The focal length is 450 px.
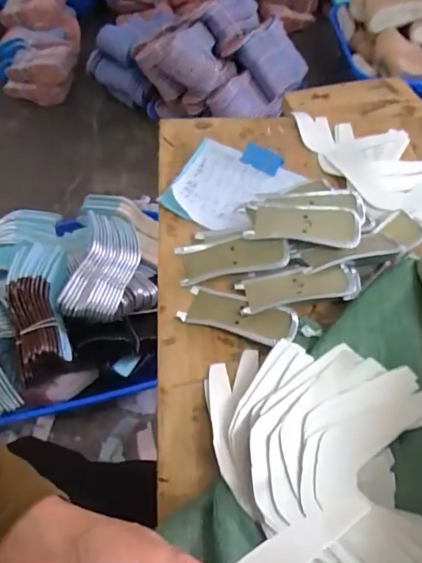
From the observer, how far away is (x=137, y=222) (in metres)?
1.184

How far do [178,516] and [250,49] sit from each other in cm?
175.7

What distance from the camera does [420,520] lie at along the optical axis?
0.343 metres

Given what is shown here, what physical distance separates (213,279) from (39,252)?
605 mm

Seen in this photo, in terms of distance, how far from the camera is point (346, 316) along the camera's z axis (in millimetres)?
447

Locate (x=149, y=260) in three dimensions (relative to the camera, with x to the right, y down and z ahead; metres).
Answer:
(-0.151, -0.048, 1.135)

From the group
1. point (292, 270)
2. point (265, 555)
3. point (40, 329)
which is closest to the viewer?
point (265, 555)

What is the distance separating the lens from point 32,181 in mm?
1600

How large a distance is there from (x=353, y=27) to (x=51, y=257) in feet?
5.435

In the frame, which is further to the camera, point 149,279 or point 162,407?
point 149,279

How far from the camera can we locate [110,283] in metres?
0.928

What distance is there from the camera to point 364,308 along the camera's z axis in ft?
1.458

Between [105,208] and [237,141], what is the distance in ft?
1.933

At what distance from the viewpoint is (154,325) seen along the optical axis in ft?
3.207

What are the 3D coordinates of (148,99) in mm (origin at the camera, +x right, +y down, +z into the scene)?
(-226, -658, 1691)

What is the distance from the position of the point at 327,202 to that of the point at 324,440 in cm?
26.1

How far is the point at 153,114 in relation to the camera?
1753 mm

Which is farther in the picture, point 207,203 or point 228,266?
point 207,203

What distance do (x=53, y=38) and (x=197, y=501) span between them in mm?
1918

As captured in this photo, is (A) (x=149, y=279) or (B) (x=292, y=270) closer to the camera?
(B) (x=292, y=270)

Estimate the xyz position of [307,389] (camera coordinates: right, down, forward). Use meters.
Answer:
(0.087, 0.098, 0.401)

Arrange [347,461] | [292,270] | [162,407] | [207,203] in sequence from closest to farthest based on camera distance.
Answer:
[347,461]
[162,407]
[292,270]
[207,203]

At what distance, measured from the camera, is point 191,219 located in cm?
54.9
